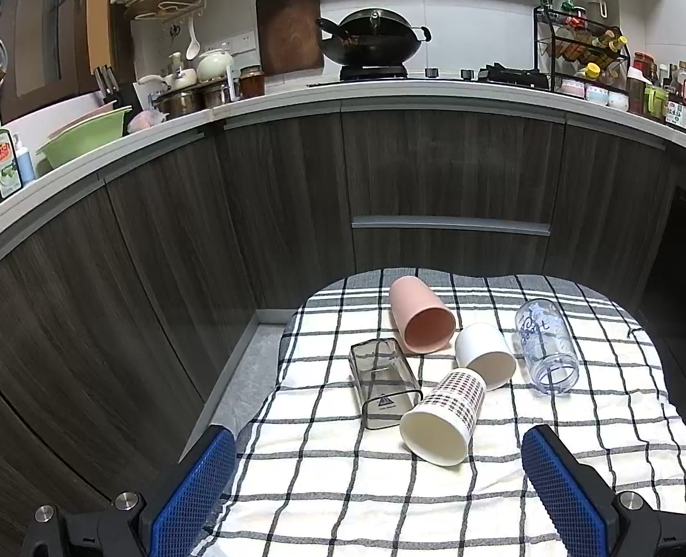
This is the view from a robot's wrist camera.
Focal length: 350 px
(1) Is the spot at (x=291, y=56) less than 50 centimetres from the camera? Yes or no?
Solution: no
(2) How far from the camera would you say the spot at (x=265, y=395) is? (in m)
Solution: 1.011 metres
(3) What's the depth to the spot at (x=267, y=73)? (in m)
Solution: 1.279 metres
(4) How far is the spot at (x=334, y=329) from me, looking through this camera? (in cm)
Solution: 51.1 centimetres
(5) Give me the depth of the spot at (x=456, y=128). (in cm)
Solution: 80.0 centimetres
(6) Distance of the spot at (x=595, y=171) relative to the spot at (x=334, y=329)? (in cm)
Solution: 84.1 centimetres
